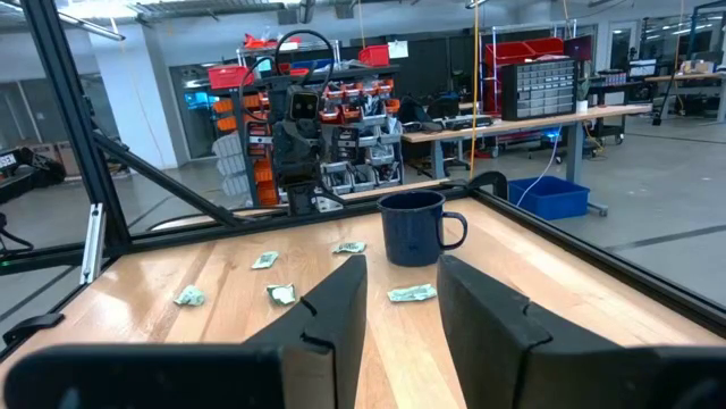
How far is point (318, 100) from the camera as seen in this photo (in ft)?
1.942

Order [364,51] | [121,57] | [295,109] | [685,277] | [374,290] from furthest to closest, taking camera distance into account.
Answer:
[121,57], [364,51], [685,277], [295,109], [374,290]

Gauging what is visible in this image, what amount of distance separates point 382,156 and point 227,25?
387.8 centimetres

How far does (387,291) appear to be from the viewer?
18.52 inches

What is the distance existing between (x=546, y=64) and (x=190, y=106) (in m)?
4.459

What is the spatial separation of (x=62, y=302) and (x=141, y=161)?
261 millimetres

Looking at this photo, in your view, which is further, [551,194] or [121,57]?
[121,57]

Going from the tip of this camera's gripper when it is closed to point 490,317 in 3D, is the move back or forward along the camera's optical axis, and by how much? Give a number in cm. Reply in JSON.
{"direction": "back", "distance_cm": 4.0}

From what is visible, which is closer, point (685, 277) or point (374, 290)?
point (374, 290)

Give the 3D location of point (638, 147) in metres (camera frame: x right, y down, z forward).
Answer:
(3.292, -0.714, 4.371)

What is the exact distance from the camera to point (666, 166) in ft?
11.557

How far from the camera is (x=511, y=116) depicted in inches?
99.42

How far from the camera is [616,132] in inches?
183.27

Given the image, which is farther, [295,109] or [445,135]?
[445,135]

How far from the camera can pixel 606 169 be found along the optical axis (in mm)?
3675

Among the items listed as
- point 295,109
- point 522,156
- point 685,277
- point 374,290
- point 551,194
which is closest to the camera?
point 374,290

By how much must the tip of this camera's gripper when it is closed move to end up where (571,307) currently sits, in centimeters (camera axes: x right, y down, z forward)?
(21.3, 9.0, 28.6)

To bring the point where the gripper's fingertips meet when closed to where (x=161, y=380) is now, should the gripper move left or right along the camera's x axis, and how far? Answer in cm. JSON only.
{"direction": "left", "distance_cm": 3.0}

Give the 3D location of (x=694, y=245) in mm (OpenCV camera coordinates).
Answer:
(1869, 222, 2055)

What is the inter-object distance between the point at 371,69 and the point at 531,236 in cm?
182.0

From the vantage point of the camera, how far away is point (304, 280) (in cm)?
52.1

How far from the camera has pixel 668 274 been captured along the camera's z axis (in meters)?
1.817

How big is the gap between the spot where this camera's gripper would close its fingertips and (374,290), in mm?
378

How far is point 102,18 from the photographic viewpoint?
458.4 centimetres

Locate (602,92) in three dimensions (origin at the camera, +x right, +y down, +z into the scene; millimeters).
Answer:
(2792, -1331, 4256)

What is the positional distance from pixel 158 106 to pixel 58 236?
8.186ft

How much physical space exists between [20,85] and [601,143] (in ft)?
23.763
